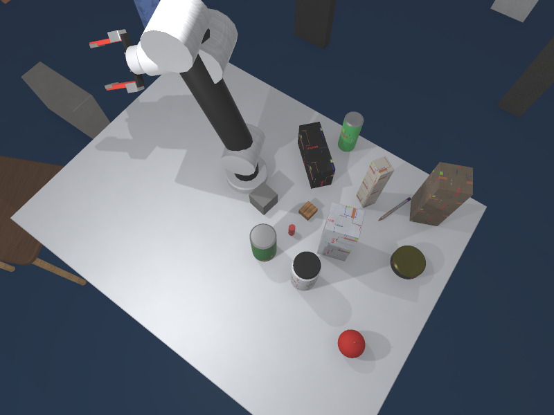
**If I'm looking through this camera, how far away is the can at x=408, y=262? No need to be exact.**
about 1.0 m

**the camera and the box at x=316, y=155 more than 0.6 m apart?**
yes

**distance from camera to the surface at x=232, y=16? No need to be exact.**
about 2.6 m

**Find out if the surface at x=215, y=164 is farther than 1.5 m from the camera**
no

